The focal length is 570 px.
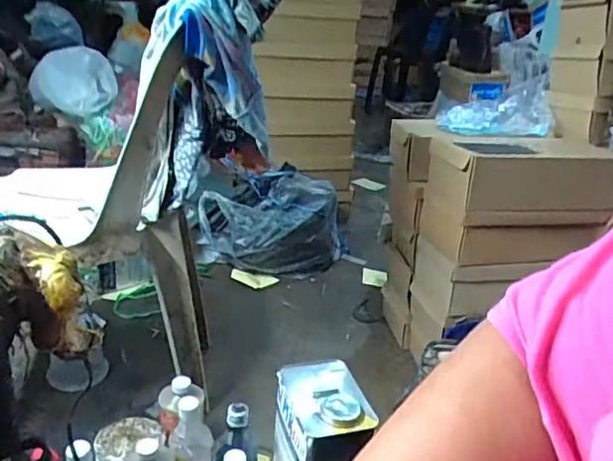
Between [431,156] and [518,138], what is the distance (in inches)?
7.73

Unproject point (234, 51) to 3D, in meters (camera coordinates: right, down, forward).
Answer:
(-0.100, -0.249, 0.795)

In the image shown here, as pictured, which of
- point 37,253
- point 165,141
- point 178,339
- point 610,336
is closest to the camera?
point 610,336

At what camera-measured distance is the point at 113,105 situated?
1641 mm

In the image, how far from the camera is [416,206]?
1.208 meters

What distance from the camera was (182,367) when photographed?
1.002 meters

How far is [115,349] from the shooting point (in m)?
1.198

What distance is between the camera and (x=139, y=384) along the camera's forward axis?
1165mm

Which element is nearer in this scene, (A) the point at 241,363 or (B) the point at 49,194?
(B) the point at 49,194

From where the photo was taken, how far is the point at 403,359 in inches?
50.83

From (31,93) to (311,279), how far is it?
97.5 centimetres

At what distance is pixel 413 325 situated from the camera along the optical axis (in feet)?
3.989

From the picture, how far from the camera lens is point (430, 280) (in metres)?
1.157

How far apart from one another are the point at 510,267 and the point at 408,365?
0.339 m

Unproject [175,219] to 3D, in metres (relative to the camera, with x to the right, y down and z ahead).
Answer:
(-0.222, -0.019, 0.966)

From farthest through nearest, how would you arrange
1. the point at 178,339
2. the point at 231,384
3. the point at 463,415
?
the point at 231,384 → the point at 178,339 → the point at 463,415

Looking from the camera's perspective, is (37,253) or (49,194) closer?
(37,253)

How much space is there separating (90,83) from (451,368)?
4.943 ft

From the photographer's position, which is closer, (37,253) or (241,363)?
(37,253)

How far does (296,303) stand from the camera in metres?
1.469

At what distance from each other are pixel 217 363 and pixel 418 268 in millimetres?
467

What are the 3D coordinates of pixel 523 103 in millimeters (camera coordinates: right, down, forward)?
(514, -300, 1358)

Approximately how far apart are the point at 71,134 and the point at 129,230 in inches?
36.45
